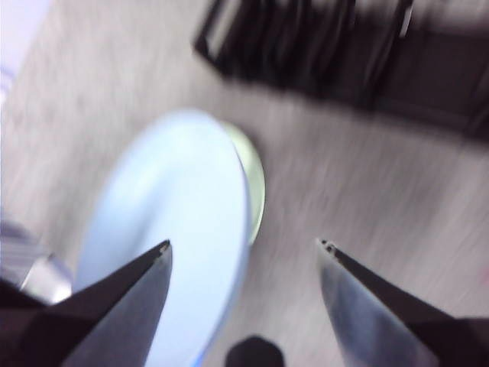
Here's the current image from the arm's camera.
[request] pointing line of jaws within 2 inches of the rack at pixel (328, 53)
Reply YES or NO.
[reply] NO
[request] What's the remaining forward stroke to the rack at pixel (328, 53)? [inches]
[reply] The rack at pixel (328, 53) is 12.1 inches ahead.
